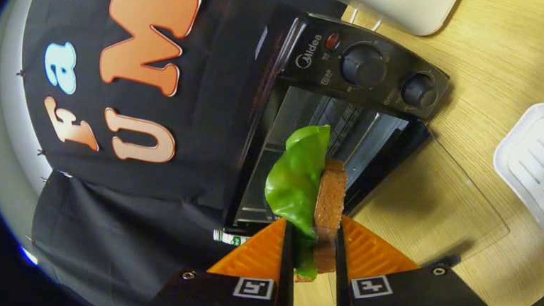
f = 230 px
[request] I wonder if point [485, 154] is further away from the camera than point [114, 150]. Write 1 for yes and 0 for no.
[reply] 0
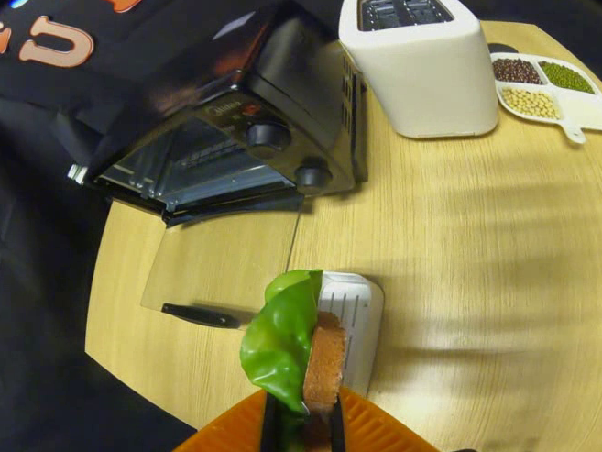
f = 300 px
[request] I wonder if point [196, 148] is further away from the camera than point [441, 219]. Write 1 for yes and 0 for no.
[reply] 1
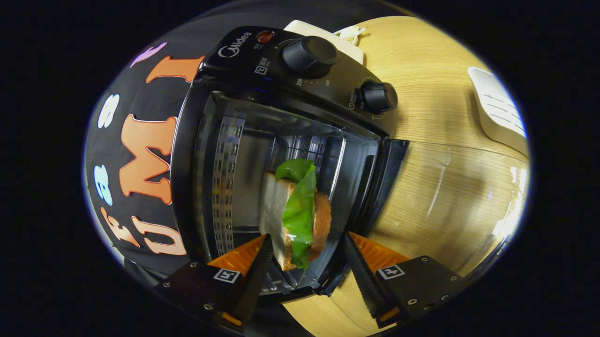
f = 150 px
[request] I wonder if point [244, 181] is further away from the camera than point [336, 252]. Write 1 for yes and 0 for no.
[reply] 1
